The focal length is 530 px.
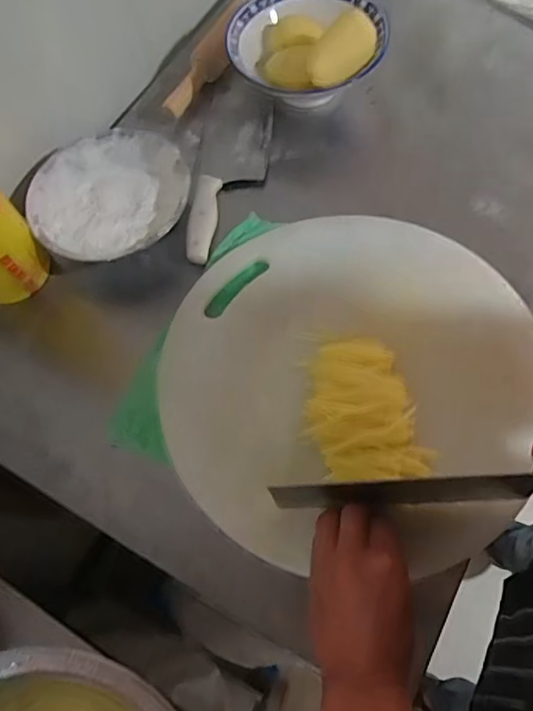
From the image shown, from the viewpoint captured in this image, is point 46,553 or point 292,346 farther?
point 46,553

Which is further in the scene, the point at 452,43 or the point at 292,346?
the point at 452,43

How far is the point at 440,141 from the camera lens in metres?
0.660

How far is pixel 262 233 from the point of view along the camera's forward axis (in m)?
0.594

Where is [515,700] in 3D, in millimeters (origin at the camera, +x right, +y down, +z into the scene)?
(199, 276, 422)

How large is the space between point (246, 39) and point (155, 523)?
0.588 meters

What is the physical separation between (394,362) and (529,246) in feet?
0.719

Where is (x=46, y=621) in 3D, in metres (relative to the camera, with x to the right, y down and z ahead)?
(-0.226, 0.273, 0.541)

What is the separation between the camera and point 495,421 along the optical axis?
1.583 ft

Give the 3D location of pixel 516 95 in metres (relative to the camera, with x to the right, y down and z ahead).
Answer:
(0.321, -0.334, 0.679)

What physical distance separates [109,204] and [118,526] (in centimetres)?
37.0

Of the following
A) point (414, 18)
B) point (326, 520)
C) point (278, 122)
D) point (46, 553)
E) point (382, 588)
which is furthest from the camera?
point (46, 553)

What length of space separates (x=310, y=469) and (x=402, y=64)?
0.563 metres

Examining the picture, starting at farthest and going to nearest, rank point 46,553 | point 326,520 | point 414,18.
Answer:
point 46,553, point 414,18, point 326,520

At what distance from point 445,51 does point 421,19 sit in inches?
2.75

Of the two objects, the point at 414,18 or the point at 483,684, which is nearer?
the point at 483,684

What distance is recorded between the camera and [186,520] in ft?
1.582

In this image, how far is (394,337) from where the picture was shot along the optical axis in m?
0.523

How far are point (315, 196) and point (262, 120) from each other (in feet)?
0.420

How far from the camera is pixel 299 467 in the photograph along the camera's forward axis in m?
0.472

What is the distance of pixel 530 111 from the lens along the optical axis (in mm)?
671

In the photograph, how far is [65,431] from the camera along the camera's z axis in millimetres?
537

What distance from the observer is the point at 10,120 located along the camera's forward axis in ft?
4.284
